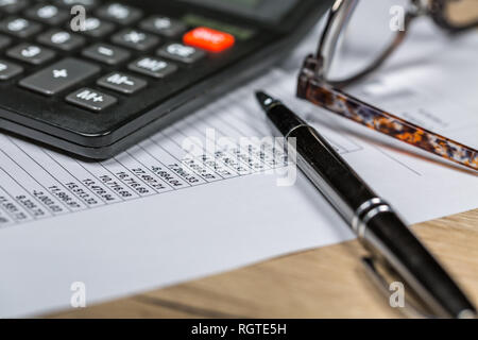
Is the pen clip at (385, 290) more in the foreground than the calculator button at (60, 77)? yes
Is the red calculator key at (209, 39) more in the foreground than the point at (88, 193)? no
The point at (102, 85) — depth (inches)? 14.0 in
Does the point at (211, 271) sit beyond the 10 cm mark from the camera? yes
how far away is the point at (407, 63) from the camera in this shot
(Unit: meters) 0.438 m
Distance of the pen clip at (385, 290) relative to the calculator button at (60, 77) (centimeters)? 14.1 cm
